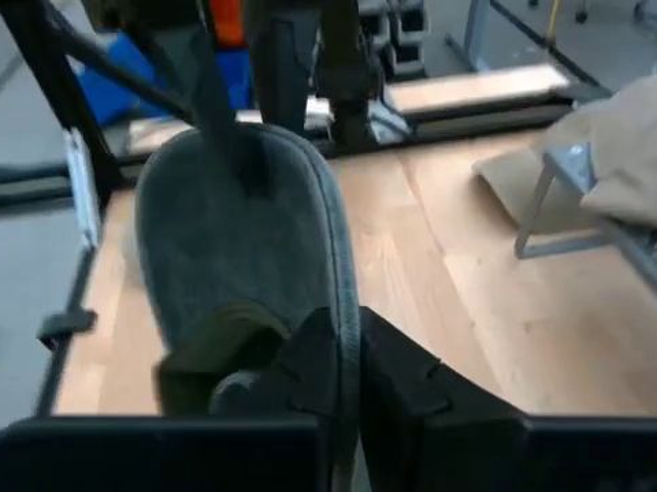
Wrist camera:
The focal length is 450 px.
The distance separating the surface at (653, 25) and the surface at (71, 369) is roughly 3477 mm.
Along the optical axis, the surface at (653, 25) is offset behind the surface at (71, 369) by 2312 mm.
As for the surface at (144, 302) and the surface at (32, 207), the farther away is the surface at (32, 207).
